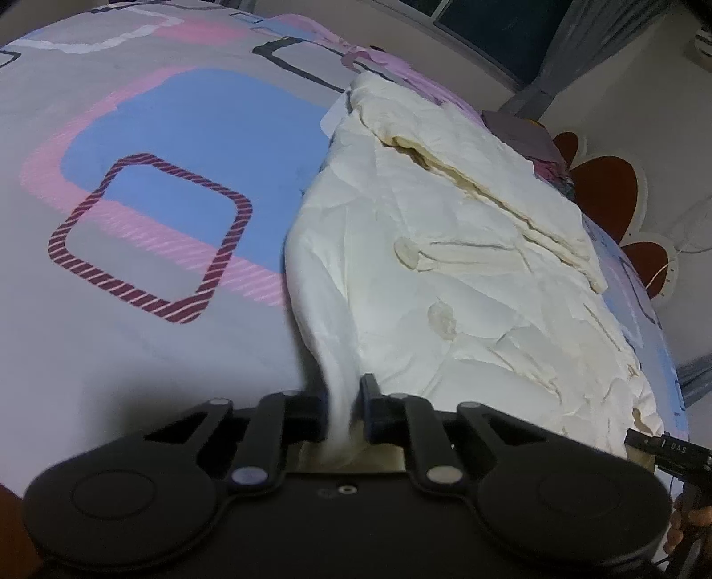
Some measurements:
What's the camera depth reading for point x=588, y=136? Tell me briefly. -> Close to 58.4 in.
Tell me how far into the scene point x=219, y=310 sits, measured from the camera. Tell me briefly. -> Roughly 6.0 in from the viewpoint.
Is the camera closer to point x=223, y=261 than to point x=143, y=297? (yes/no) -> no
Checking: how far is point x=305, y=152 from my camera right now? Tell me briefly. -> I'd say 10.2 in.
